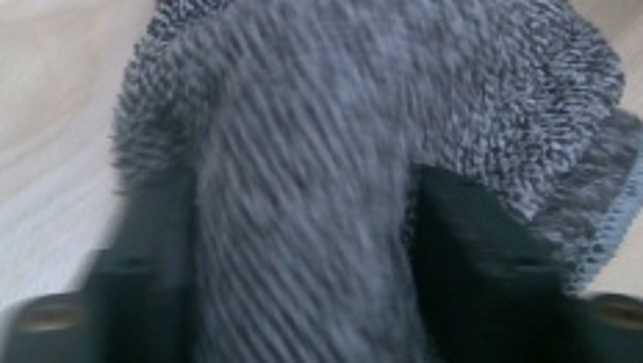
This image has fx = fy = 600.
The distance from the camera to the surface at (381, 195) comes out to eight centimetres.
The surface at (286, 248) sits seven centimetres from the camera.
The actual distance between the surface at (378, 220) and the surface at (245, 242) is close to two centimetres.
